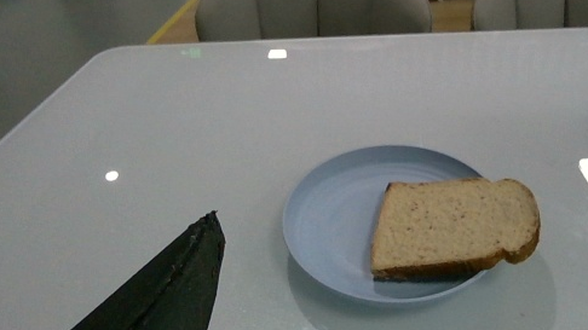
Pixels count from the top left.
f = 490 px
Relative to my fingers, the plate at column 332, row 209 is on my left.
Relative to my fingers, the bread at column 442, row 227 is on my right.
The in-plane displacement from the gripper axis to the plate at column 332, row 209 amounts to 1.4 in left and 9.9 in down.
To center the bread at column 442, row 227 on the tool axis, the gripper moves 2.4 in right and 8.7 in down.
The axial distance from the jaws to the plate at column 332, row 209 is 10.9 in.
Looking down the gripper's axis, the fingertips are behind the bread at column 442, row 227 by 8.7 in.
